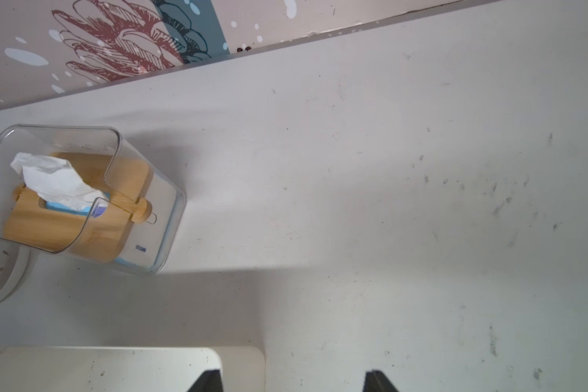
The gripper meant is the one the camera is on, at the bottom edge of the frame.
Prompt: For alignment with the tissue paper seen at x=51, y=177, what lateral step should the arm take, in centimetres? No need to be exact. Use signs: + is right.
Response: -22

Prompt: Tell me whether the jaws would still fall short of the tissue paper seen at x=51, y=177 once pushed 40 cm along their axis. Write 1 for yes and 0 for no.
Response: 0

